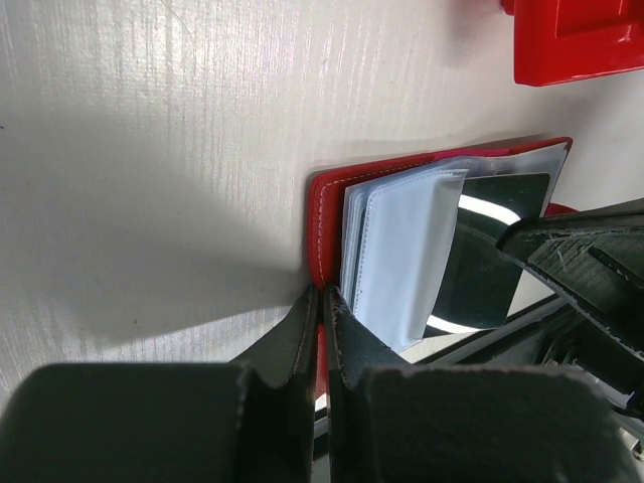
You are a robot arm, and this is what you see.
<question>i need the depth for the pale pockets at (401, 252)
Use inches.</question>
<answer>6.2 inches</answer>
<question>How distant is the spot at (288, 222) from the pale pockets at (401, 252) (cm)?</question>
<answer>5.4 centimeters</answer>
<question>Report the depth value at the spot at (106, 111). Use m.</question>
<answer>0.083 meters</answer>
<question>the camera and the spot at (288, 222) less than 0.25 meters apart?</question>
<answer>yep</answer>
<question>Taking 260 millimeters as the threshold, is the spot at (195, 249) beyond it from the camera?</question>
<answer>nope</answer>
